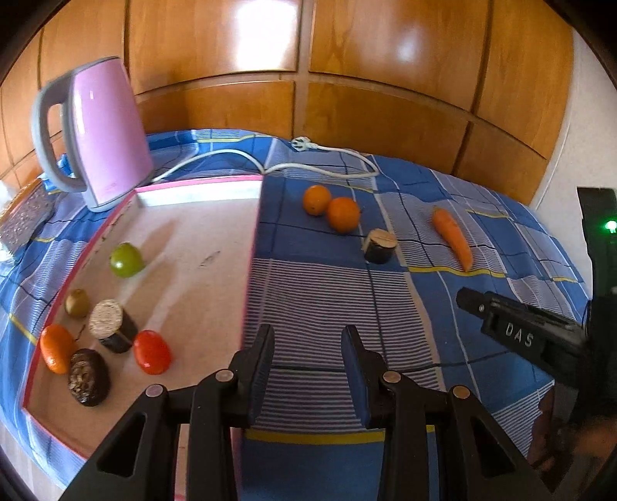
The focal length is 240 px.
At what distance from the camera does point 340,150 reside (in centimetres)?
40.1

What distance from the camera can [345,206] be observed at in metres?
0.242

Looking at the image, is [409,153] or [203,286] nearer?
[203,286]

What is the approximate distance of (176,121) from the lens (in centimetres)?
37.6

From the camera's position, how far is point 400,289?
0.685ft

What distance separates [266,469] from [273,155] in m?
0.415

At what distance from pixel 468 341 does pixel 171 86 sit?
24.57 inches

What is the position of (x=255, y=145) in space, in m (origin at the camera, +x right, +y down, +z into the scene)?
(-0.094, -0.230, 0.395)

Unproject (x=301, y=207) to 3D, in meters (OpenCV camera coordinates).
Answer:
(-0.005, -0.074, 0.282)

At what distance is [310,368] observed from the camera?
0.488 ft

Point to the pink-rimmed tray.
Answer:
(253, 216)

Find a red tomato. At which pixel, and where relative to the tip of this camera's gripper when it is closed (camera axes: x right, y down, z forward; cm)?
(152,352), offset (-9.5, 1.7, -1.2)

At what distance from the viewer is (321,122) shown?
406 mm

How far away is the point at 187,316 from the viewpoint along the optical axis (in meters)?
0.162

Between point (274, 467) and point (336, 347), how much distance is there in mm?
94

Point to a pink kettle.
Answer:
(104, 135)

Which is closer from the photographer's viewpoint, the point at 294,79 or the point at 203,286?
the point at 203,286

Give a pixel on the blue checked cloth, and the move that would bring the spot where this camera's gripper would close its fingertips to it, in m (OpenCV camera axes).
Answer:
(331,293), offset (0.021, -0.014, 0.067)

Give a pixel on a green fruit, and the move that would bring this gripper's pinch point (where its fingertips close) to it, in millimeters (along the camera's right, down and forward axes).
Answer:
(125, 260), offset (-159, -41, 35)

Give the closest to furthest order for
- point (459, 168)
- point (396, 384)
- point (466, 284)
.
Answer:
point (396, 384)
point (466, 284)
point (459, 168)

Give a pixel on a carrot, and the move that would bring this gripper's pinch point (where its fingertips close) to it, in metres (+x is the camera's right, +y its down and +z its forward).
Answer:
[451, 237], offset (0.184, -0.073, 0.128)

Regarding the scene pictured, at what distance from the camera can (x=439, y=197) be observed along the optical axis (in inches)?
13.27

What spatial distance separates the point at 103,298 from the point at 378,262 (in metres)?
0.271
